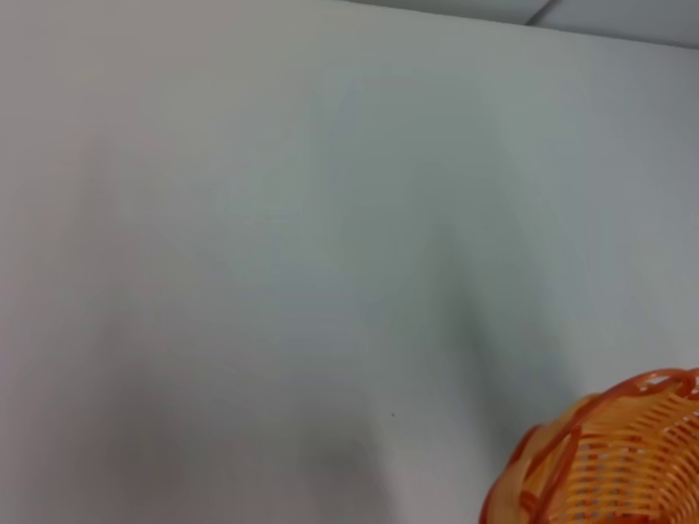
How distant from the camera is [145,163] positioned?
1.174 ft

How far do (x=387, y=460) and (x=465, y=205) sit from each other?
0.175m

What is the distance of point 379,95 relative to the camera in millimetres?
442

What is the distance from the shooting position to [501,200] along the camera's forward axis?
1.484ft

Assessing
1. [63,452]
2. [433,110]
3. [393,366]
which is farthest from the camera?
[433,110]

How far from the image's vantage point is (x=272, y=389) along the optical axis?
0.341 meters

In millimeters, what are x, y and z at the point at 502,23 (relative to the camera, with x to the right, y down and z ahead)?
(120, -193, 526)

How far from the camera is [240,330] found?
1.129 feet

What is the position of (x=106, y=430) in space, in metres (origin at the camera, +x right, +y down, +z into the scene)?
(-0.109, 0.073, 0.304)

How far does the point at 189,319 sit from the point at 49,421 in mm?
77

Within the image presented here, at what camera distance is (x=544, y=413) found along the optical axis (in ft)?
1.319

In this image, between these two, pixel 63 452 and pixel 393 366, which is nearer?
pixel 63 452

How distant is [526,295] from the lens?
431 mm

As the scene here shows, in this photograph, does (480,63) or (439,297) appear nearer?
(439,297)

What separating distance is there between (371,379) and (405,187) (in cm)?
12.9

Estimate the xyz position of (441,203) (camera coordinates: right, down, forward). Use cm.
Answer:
(6.0, -4.3, 43.0)

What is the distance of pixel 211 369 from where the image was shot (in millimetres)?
331

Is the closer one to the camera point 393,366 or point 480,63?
point 393,366

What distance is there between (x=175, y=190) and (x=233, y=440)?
0.135 metres

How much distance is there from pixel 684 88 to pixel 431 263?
0.340 m

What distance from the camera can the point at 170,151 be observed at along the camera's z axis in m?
0.366

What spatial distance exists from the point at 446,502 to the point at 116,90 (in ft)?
0.934

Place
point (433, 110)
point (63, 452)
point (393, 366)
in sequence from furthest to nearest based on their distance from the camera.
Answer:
point (433, 110)
point (393, 366)
point (63, 452)
